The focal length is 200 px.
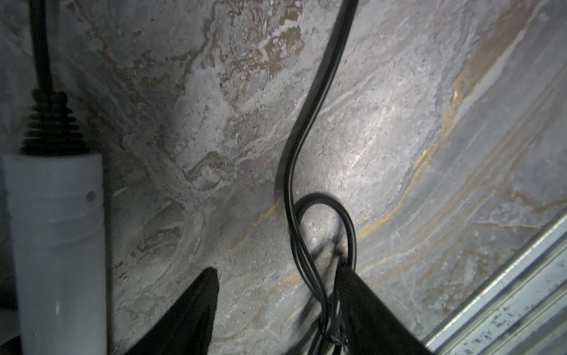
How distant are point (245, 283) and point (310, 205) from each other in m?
0.073

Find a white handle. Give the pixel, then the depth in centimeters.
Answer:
(58,230), 9.7 centimeters

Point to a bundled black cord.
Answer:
(309,271)

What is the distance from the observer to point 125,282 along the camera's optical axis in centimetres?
14.2

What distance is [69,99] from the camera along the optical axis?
109 mm

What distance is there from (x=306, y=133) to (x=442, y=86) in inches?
2.92

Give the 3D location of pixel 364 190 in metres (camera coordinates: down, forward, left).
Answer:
(0.013, 0.121, -0.052)

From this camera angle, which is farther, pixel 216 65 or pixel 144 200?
pixel 144 200

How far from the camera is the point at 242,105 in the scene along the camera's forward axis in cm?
10.9

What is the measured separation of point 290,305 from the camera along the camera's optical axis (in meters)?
0.146

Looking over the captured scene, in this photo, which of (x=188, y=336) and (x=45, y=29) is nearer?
(x=188, y=336)

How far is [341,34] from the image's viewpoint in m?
0.098

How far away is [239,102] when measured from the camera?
108 mm

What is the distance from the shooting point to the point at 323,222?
127mm

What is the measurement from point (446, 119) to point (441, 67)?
26mm

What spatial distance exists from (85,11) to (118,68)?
2.7 centimetres

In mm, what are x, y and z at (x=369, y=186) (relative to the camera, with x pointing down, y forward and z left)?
(11, 120, -55)

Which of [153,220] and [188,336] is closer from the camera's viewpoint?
[188,336]

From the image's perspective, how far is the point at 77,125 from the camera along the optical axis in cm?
10.4
